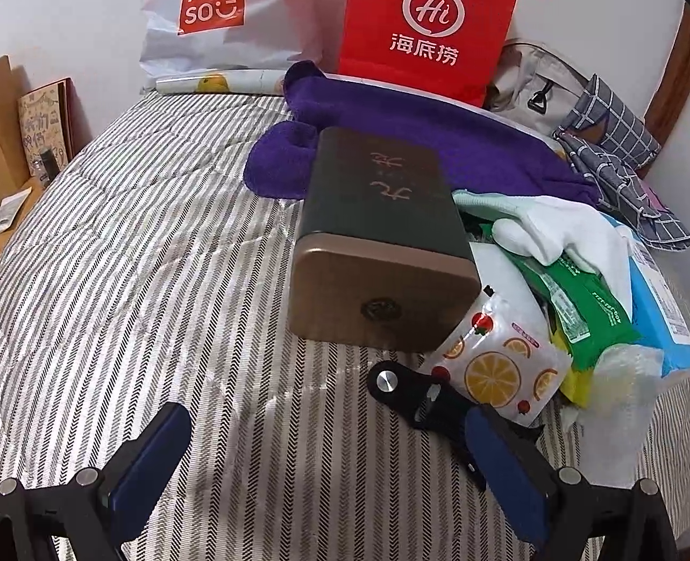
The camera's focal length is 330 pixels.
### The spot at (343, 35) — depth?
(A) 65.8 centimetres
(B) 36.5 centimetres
B

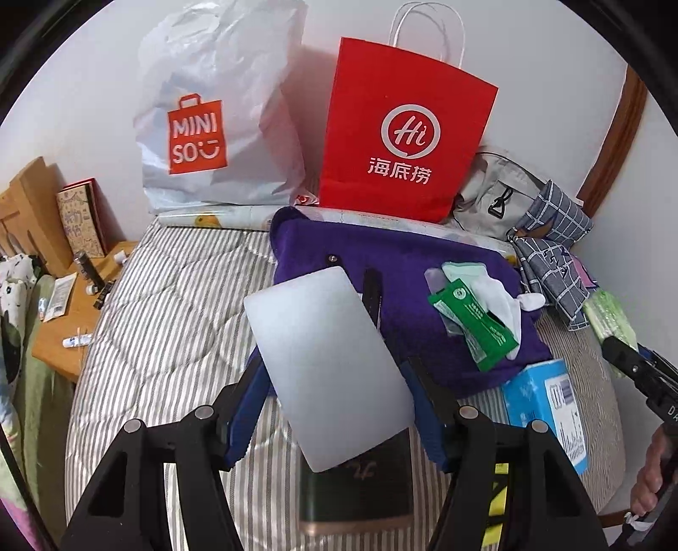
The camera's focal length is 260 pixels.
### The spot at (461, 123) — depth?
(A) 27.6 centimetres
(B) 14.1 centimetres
A

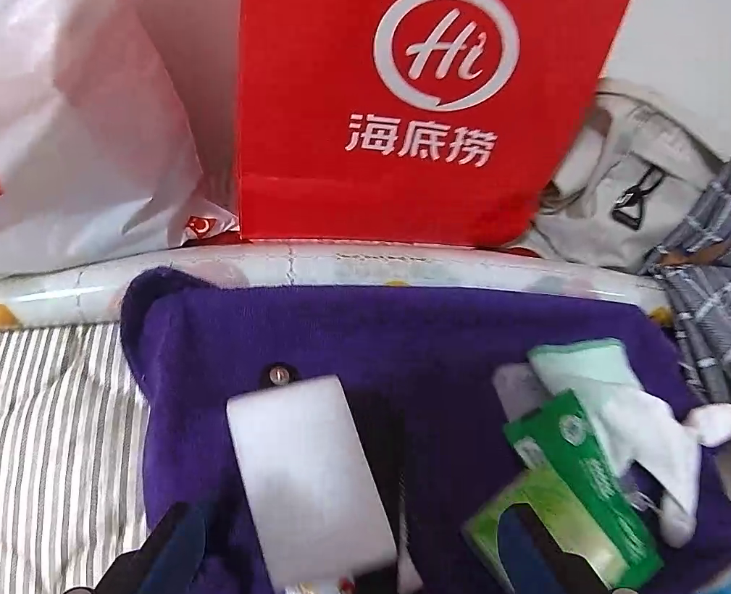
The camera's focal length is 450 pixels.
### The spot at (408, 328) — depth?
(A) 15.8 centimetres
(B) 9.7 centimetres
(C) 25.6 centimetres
C

